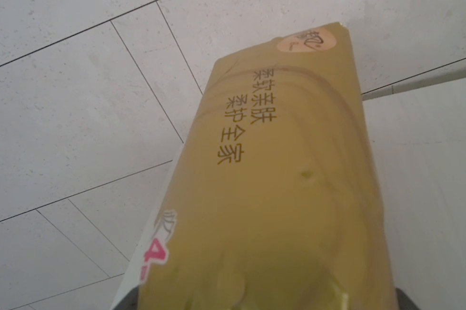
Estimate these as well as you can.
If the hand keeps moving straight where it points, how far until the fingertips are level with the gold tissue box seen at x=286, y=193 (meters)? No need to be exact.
0.01 meters

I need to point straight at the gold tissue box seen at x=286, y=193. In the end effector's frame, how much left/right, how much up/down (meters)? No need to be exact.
right by 0.01 meters; up by 0.03 meters

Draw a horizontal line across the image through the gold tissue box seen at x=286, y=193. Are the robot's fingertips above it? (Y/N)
N

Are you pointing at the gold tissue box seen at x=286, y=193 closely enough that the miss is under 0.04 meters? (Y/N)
Y

